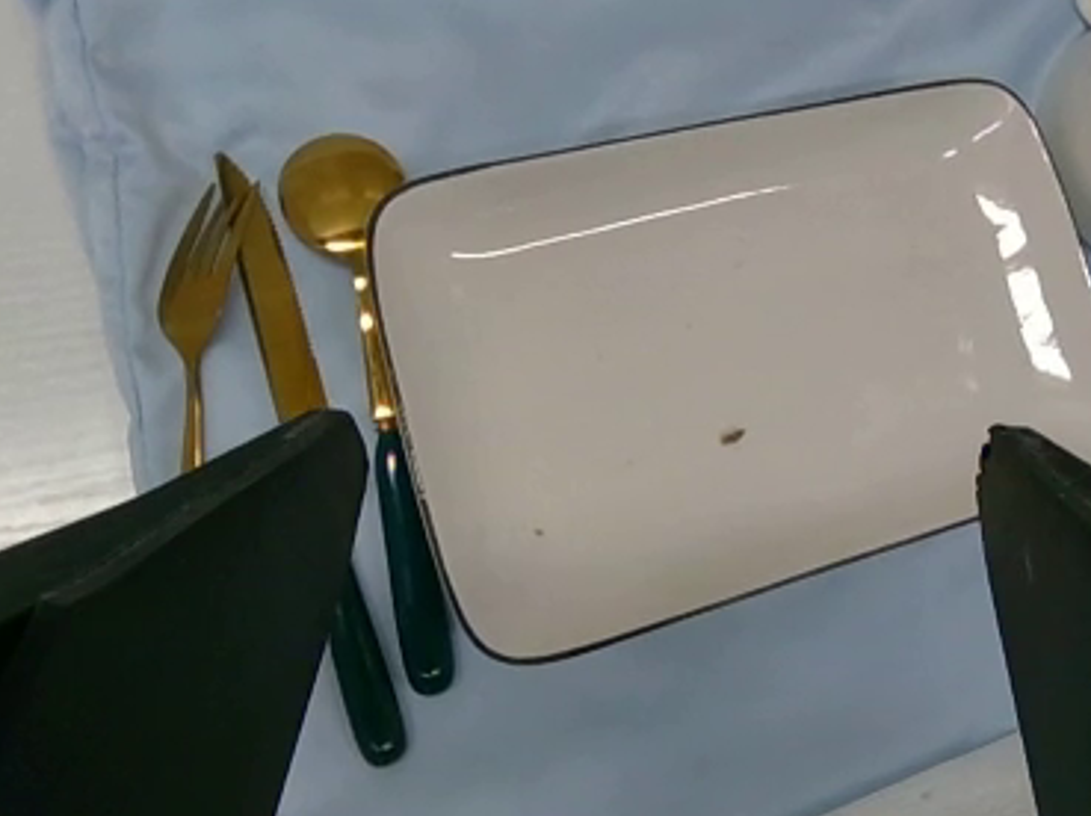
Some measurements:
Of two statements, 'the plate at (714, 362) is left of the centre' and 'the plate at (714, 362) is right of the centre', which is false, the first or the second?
the first
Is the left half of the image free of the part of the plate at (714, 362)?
yes
